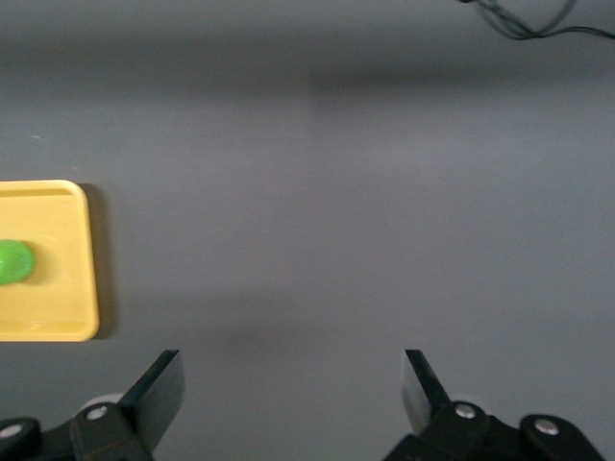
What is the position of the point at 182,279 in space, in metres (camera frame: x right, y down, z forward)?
(-0.211, 0.078, 0.612)

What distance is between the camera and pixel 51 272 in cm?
62.7

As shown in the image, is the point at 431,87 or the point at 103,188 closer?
the point at 431,87

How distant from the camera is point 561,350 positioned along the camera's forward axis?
0.58 m

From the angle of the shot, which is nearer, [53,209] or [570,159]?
[570,159]

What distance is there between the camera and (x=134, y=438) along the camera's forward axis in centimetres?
8.8

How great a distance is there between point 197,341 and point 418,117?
0.51 meters

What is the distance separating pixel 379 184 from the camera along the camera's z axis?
57.3 centimetres

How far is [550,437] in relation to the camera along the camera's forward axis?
91mm

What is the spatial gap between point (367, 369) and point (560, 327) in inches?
12.10

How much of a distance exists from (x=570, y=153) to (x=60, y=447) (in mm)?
661

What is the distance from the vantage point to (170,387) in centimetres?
13.9

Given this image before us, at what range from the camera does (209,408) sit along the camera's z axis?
633mm

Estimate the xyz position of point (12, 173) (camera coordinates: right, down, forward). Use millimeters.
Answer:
(-496, -98, 615)

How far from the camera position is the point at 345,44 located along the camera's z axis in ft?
1.82

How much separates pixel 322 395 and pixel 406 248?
280 mm

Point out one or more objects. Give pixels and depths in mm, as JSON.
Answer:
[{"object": "tray", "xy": [58, 307], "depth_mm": 633}, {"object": "apple", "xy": [14, 261], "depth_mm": 585}]

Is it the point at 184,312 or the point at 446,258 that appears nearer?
the point at 446,258
